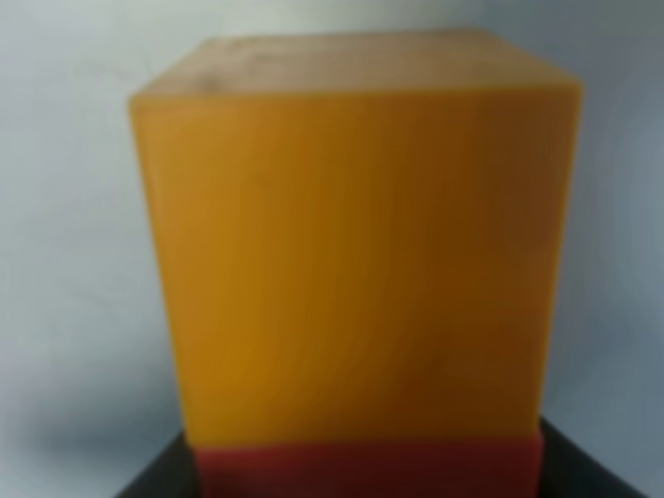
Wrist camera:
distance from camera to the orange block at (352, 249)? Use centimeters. 7.1 cm
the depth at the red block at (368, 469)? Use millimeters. 86 mm
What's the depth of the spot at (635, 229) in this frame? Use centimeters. 10.5 cm
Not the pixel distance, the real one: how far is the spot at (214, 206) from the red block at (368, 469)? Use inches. 1.7 in
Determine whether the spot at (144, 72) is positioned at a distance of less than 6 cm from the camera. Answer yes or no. no
